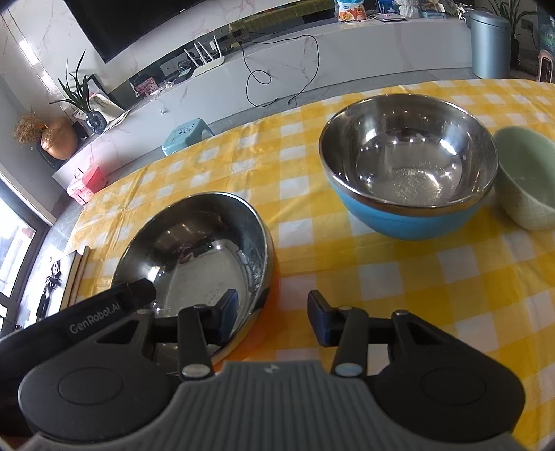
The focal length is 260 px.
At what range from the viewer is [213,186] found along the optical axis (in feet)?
0.991

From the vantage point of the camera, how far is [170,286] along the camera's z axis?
17.9 centimetres

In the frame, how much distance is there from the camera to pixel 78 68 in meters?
1.104

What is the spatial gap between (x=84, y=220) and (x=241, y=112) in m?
1.108

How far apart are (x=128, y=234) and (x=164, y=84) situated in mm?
1419

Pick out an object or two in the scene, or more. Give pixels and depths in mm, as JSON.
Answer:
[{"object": "blue bowl", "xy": [409, 173], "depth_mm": 168}]

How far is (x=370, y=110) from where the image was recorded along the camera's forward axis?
0.573 feet

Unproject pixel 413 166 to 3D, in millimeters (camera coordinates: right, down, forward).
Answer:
(104, -50, 169)

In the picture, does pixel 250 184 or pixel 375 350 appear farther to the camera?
pixel 250 184

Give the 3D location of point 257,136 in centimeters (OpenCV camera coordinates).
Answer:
(-2.1, -13.1, 33.5)

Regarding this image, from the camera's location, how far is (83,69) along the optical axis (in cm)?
112.5

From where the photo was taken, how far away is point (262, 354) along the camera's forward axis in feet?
0.557

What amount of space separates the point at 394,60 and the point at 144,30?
4.500ft

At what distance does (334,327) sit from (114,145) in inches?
71.83

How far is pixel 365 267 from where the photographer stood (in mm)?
181

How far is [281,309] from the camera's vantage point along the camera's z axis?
0.185 metres

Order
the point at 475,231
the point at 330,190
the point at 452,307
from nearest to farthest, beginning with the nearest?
the point at 452,307
the point at 475,231
the point at 330,190

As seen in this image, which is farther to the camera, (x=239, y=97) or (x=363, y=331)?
(x=239, y=97)
